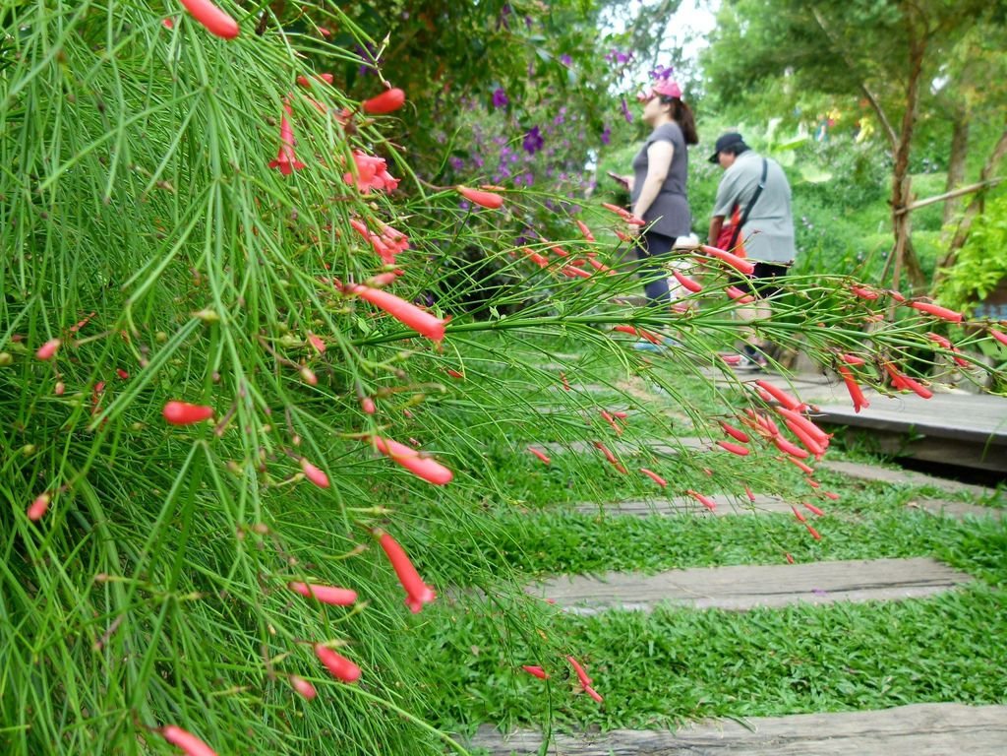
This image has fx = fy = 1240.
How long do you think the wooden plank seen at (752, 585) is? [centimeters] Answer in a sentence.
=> Lengthwise, the wooden plank seen at (752, 585) comes in at around 110.0 cm.
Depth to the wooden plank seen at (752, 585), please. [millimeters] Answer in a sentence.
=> The wooden plank seen at (752, 585) has a depth from the camera of 3100 mm.
